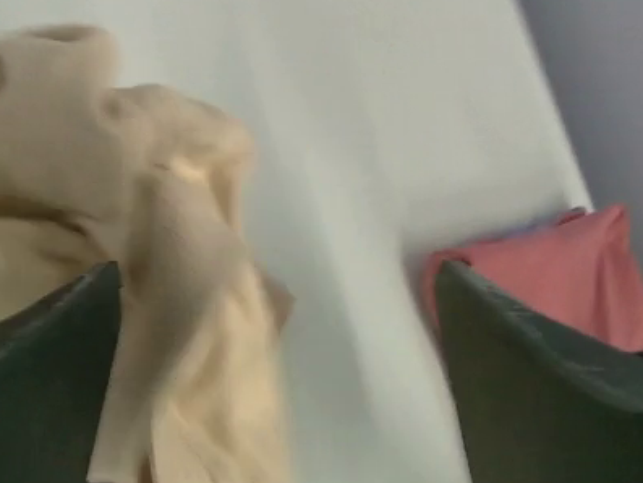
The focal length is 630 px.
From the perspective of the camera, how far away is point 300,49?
513 millimetres

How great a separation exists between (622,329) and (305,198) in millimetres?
357

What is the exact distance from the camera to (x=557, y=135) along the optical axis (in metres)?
0.726

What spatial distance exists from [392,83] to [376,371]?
0.263 meters

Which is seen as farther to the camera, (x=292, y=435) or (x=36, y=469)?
(x=292, y=435)

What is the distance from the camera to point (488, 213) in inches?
24.02

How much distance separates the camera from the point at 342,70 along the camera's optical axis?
538 millimetres

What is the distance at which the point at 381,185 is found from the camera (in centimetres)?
53.1

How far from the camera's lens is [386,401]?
0.485 meters

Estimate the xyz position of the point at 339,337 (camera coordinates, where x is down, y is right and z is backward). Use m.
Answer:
(0.070, 0.013, -0.469)

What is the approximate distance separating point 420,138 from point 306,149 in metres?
0.136

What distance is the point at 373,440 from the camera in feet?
1.545

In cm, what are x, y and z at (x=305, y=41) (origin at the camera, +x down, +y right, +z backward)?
(-17.2, -1.4, -52.0)

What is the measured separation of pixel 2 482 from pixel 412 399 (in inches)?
17.39

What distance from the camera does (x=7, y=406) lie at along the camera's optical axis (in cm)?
8.5

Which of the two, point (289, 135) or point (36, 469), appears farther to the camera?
point (289, 135)

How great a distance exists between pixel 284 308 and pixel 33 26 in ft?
0.829

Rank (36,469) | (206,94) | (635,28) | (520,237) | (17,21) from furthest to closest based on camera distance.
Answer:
1. (635,28)
2. (520,237)
3. (206,94)
4. (17,21)
5. (36,469)

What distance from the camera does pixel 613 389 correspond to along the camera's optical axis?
77 millimetres

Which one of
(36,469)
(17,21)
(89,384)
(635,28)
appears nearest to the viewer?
(36,469)

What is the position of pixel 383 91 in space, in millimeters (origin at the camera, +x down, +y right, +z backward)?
(-138, 56, -562)

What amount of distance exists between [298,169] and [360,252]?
8.3 centimetres

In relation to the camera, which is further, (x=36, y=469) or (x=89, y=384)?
(x=89, y=384)
